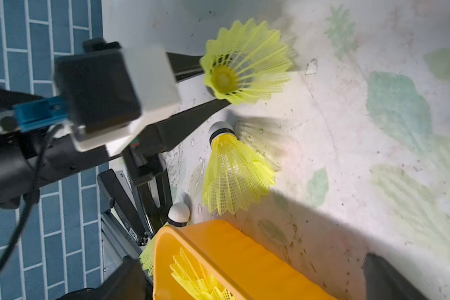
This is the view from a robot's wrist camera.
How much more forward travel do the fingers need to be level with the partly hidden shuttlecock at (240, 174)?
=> Around 142 millimeters to go.
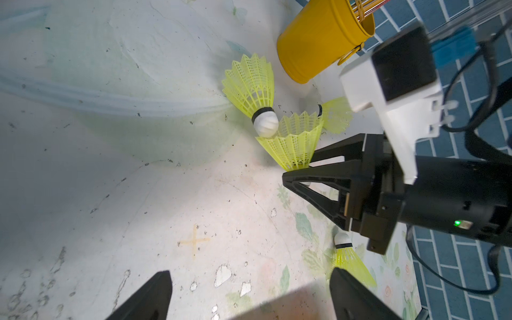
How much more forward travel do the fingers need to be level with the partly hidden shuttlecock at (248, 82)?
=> Around 165 millimeters to go.
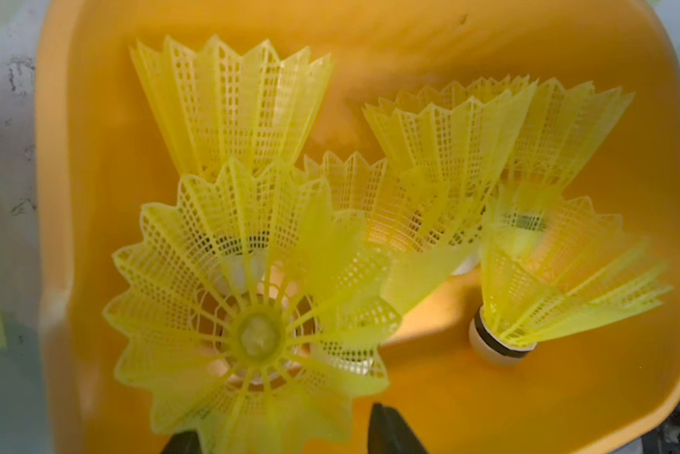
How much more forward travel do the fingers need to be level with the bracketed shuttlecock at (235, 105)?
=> Around 47 millimeters to go.
